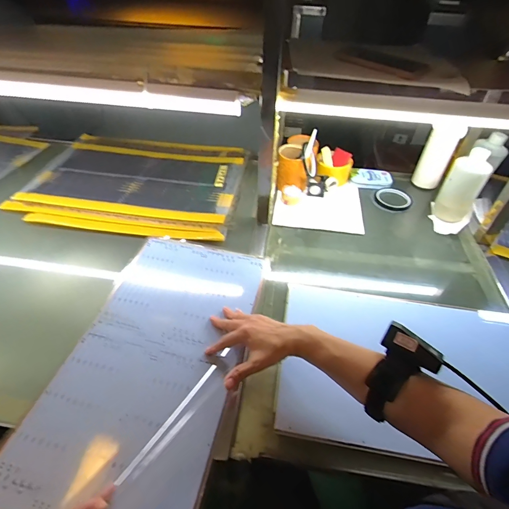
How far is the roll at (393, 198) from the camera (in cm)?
83.2
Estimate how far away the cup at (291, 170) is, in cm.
84.2
